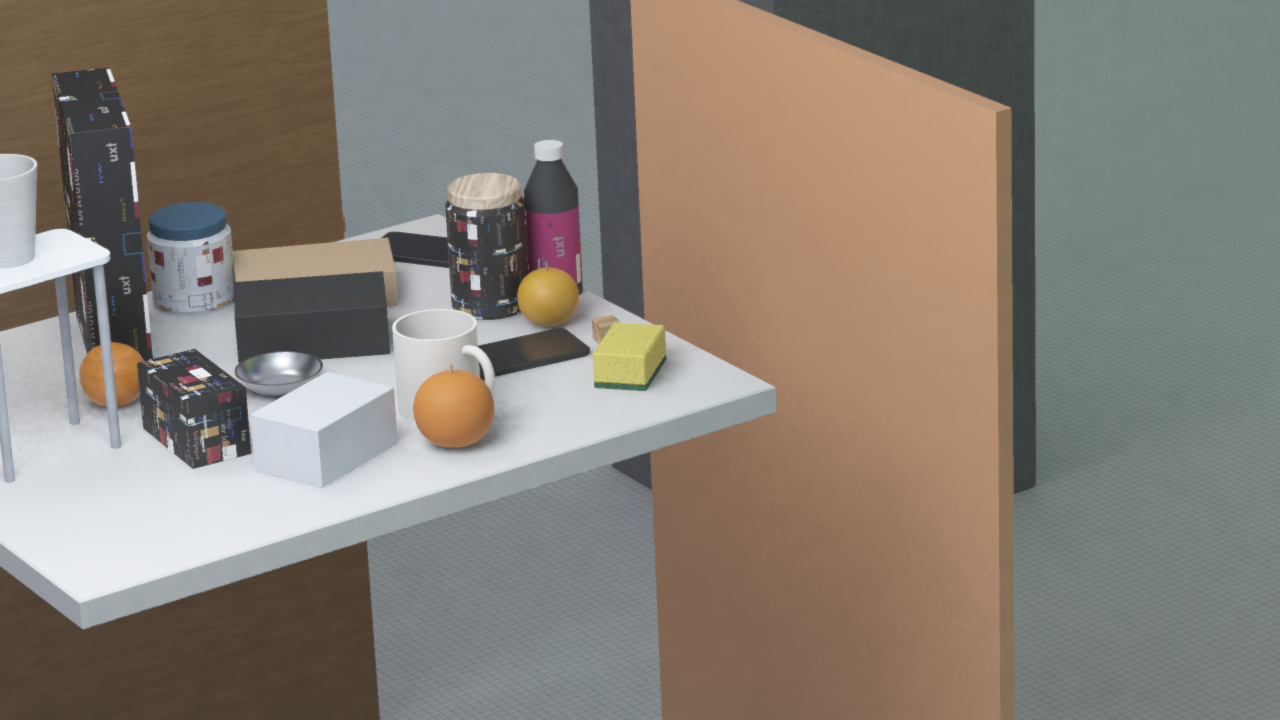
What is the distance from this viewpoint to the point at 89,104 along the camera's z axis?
4.11 meters

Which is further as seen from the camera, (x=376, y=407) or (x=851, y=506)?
(x=851, y=506)

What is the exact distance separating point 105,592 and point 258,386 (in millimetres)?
437

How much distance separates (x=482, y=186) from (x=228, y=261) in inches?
11.59

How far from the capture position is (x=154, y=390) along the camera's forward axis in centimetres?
397.4

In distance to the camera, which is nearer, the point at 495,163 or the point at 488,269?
the point at 488,269

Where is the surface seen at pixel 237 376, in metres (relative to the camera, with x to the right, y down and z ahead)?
(-0.408, 0.017, 4.086)

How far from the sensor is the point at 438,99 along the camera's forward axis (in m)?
7.30

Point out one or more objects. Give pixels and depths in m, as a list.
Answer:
- mug (435, 351): 3.980 m

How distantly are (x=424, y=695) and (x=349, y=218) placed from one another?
176.2 centimetres

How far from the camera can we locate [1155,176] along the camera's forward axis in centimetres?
677.9

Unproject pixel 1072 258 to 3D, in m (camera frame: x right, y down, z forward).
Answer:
(0.692, -0.162, 6.447)

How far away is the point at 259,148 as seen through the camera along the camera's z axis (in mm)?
4693

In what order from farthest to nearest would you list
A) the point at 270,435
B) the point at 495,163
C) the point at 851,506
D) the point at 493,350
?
the point at 495,163 > the point at 851,506 > the point at 493,350 > the point at 270,435

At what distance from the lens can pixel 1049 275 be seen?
638.3 cm

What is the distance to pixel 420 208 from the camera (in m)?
6.78

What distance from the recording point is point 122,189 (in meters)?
4.07

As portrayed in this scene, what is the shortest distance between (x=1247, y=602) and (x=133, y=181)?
185.3cm
